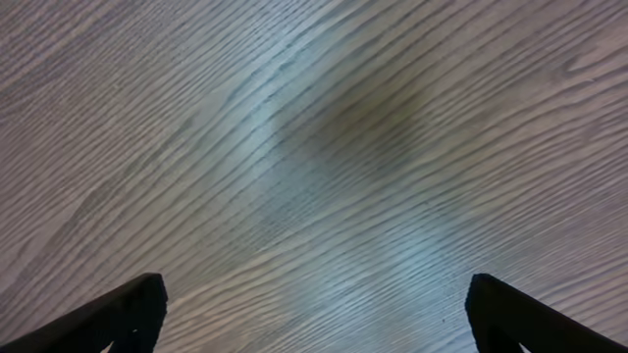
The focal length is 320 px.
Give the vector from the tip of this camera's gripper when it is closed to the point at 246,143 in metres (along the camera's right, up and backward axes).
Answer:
(-0.049, 0.059, -0.150)

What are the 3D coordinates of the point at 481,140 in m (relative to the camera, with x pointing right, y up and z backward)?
(0.126, 0.026, -0.236)

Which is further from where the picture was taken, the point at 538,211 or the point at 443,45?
the point at 538,211

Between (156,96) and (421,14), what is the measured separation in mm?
198

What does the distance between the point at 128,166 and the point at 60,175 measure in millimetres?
60

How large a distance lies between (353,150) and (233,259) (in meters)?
0.139

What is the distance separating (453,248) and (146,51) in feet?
0.926

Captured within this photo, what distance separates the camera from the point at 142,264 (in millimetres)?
281

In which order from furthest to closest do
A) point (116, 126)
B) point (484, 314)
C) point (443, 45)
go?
point (116, 126)
point (443, 45)
point (484, 314)

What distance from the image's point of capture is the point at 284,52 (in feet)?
0.734

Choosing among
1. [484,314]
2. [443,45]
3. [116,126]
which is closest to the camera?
[484,314]

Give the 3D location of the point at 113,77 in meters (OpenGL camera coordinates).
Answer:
(-0.147, 0.072, -0.234)

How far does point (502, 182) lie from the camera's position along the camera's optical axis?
0.801 feet

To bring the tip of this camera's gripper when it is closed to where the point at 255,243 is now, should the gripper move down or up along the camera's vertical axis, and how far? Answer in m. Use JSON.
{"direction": "down", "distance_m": 0.023}

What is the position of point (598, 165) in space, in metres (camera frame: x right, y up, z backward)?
(0.216, 0.007, -0.237)

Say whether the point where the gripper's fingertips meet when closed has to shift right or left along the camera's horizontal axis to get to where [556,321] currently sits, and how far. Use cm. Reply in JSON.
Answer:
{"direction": "right", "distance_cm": 5.0}

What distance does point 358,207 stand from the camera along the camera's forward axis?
0.256 m

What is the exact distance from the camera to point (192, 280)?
283 millimetres

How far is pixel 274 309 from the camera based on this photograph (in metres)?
0.288

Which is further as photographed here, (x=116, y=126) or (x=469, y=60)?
(x=116, y=126)

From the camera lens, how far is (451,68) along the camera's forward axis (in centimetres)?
22.2

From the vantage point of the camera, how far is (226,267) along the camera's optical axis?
0.911 feet

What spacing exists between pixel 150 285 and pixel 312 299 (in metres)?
0.216

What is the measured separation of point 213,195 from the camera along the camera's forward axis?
258mm

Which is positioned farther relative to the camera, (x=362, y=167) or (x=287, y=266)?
(x=287, y=266)

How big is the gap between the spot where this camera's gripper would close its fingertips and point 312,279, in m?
0.191

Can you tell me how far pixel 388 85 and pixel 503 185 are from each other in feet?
0.394
